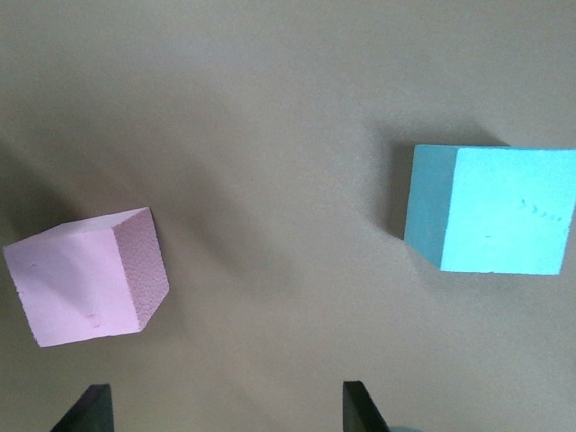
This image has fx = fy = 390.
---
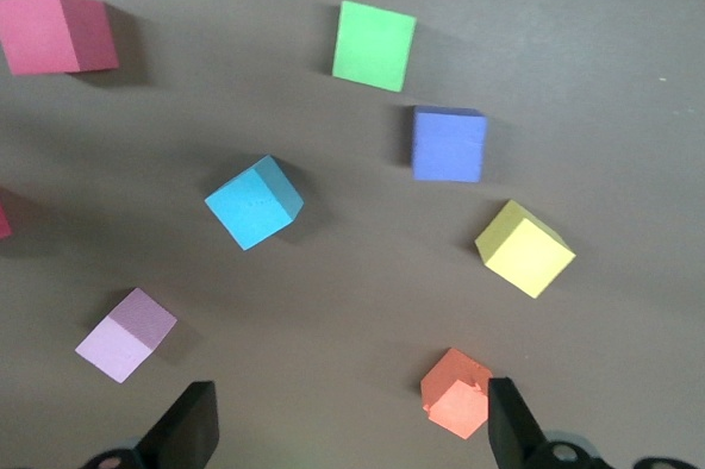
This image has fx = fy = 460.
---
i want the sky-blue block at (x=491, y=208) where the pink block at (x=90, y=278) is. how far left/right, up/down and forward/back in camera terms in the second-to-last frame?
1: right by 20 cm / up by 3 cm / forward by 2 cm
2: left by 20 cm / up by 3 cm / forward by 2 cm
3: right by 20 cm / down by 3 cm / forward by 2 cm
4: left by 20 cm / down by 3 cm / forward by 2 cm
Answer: 4
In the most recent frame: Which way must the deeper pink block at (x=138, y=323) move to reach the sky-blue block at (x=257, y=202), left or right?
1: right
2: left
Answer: 1
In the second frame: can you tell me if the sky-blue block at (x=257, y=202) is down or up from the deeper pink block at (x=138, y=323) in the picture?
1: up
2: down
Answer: 1
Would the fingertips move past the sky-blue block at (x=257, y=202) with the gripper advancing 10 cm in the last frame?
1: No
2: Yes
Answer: 1
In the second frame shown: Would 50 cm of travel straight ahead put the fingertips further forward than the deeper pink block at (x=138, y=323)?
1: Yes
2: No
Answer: 1
